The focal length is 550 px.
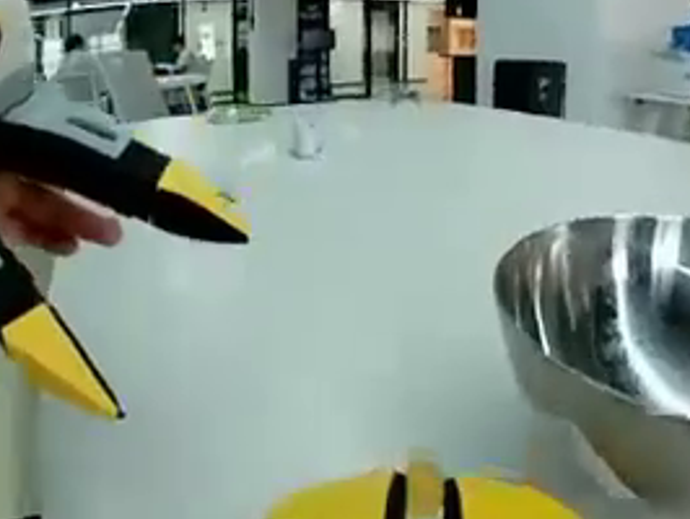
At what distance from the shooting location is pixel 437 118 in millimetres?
1426

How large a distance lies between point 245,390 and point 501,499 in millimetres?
230

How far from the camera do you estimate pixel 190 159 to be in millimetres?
954

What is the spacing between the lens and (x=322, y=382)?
315 mm

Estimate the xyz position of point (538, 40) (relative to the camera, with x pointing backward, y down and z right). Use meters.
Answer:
(-2.808, -1.255, 1.089)

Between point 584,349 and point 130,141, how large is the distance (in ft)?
0.77

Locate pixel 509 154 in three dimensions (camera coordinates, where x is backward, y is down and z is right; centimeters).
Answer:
(-93.4, -18.7, 29.4)

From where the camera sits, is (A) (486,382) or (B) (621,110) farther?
(B) (621,110)

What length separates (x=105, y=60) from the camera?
2.06 meters

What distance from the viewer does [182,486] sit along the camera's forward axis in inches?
9.21

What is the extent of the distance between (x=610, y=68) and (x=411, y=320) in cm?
268.6

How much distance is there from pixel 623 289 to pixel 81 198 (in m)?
0.29

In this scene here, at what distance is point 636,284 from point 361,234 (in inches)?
12.94

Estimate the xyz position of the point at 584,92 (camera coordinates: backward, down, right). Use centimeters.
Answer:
(-259.1, -88.0, 125.8)

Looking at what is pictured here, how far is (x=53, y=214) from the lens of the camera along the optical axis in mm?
257

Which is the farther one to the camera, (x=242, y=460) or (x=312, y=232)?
(x=312, y=232)

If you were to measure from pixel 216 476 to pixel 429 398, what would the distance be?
125 millimetres

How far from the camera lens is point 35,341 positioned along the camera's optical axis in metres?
0.17

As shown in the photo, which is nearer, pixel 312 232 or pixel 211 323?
pixel 211 323

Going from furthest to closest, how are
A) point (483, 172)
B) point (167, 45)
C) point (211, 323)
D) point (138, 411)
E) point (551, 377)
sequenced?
point (167, 45), point (483, 172), point (211, 323), point (138, 411), point (551, 377)

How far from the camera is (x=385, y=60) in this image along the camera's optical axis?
5.67 meters

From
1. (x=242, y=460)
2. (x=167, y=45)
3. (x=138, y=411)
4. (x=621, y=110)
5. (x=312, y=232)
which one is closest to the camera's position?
(x=242, y=460)

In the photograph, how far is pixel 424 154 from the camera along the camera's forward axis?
95.4 cm
